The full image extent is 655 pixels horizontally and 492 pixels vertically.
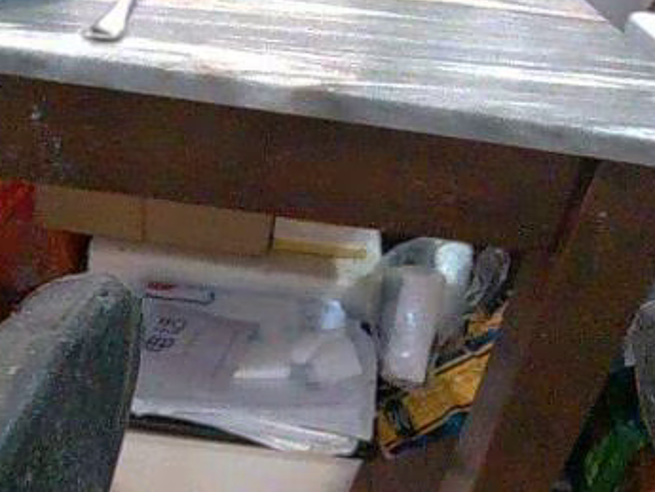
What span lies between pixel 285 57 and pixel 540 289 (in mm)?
219

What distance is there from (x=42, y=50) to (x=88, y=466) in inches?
13.62

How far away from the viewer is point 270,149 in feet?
1.43

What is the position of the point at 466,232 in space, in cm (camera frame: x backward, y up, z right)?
(-47.0, 0.8, 8.4)

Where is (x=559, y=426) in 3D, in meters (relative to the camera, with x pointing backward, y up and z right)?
(-0.550, -0.129, 0.166)

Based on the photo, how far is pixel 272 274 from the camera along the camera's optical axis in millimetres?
1007

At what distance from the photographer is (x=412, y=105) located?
0.39m

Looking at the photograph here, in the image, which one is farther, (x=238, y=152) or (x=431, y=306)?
(x=431, y=306)

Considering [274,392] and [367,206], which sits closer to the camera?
[367,206]

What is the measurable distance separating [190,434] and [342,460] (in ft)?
0.57

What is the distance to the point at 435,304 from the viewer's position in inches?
38.22

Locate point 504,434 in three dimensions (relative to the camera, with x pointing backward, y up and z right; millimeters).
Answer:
(-556, -136, 128)

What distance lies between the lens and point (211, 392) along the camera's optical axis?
2.773ft

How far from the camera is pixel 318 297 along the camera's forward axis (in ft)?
3.28

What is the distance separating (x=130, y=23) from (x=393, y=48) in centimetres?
15.3

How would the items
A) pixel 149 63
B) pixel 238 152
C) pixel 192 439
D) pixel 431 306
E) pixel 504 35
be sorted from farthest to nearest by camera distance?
pixel 431 306
pixel 192 439
pixel 504 35
pixel 238 152
pixel 149 63

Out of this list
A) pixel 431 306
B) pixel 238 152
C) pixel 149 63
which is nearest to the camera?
pixel 149 63

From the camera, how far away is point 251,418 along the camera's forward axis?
2.737ft

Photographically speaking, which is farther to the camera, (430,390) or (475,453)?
(430,390)

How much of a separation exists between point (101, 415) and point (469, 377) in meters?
0.88

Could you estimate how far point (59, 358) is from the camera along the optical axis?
2.91 inches

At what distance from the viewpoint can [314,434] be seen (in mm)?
838

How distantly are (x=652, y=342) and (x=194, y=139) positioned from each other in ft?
1.19
